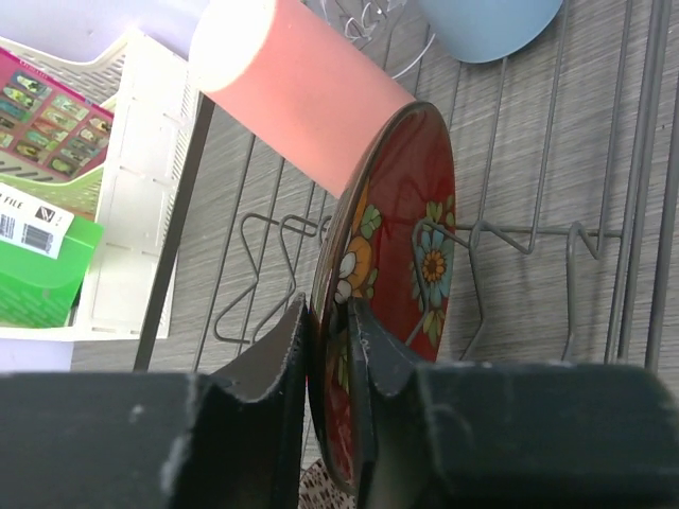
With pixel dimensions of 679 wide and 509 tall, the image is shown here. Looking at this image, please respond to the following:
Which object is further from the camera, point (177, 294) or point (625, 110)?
point (177, 294)

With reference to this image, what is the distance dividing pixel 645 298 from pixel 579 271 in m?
0.031

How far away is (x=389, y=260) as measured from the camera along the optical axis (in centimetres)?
17.2

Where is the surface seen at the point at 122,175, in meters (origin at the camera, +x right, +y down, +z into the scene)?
(-0.216, -0.081, 0.410)

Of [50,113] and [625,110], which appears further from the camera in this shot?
[50,113]

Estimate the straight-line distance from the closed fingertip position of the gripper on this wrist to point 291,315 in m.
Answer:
0.028

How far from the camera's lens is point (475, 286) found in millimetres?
248

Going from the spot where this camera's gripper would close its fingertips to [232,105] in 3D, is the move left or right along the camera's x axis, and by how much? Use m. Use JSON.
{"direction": "left", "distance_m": 0.049}

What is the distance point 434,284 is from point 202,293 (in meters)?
0.274

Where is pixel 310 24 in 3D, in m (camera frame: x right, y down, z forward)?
(-0.014, -0.107, 0.191)

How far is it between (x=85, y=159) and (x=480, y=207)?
0.474 metres

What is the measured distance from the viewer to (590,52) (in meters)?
0.240

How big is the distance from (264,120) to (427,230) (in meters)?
0.097

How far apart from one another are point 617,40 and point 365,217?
0.201 meters

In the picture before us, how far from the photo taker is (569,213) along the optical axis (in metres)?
0.228

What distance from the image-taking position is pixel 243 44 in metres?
0.181

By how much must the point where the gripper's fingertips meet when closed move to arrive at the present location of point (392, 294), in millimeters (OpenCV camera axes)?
(25, -2, 28)

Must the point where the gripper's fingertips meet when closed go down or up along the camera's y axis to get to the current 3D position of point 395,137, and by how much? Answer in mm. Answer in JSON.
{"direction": "up", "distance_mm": 62}

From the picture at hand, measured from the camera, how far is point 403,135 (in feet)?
0.522

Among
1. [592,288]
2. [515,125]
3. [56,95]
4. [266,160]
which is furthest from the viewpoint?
[56,95]

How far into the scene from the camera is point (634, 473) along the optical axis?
0.099 feet

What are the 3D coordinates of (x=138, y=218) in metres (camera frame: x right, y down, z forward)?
(-0.204, -0.038, 0.418)

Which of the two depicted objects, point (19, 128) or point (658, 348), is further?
point (19, 128)

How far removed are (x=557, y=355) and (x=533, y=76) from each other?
0.169 m

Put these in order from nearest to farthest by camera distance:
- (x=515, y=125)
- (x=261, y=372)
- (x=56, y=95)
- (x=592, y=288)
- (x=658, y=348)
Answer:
(x=261, y=372)
(x=658, y=348)
(x=592, y=288)
(x=515, y=125)
(x=56, y=95)

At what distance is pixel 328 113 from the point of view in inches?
8.54

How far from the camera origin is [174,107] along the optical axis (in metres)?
0.469
